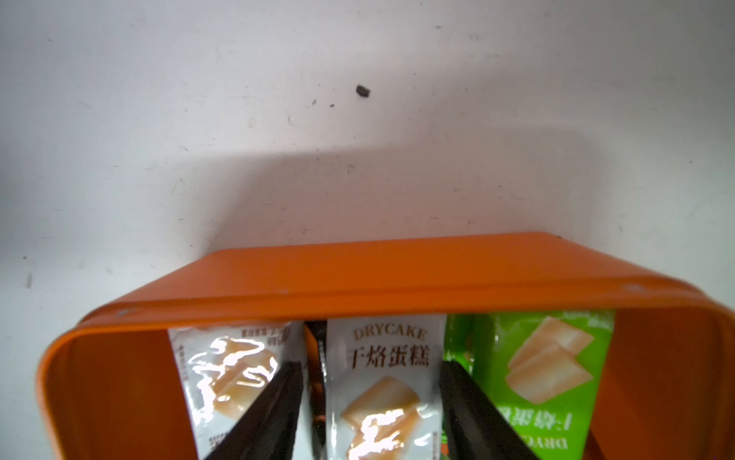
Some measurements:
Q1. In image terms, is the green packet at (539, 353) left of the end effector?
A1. nope

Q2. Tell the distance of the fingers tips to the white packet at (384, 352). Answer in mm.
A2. 10 millimetres away.

